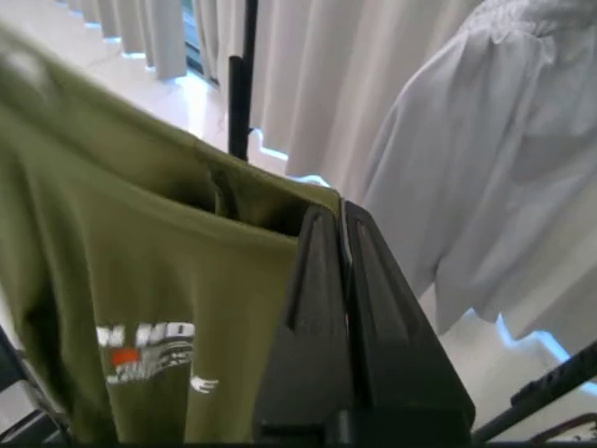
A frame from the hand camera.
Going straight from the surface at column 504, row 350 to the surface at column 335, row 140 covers 91 cm.
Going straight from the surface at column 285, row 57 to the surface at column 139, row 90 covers 84 cm.
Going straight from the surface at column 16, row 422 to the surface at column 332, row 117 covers 126 cm.
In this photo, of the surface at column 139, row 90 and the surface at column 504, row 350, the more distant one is the surface at column 139, row 90.
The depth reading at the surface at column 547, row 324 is 117 cm.
